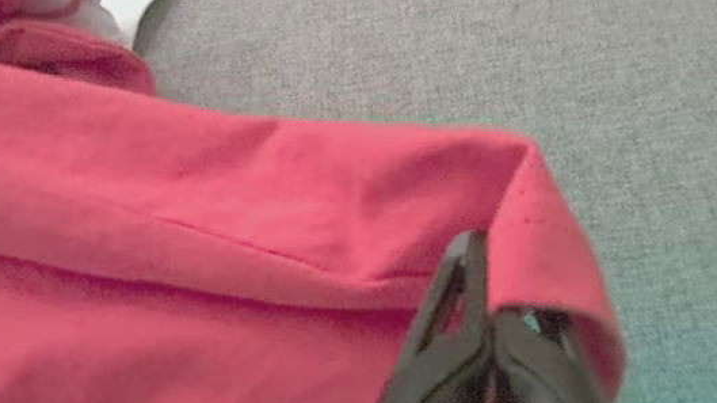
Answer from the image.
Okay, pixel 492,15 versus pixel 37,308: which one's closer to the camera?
pixel 37,308

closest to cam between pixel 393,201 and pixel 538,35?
pixel 393,201

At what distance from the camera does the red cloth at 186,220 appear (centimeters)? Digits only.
15.2

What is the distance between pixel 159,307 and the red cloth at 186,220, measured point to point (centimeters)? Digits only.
1.9

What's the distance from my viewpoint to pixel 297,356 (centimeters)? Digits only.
14.0

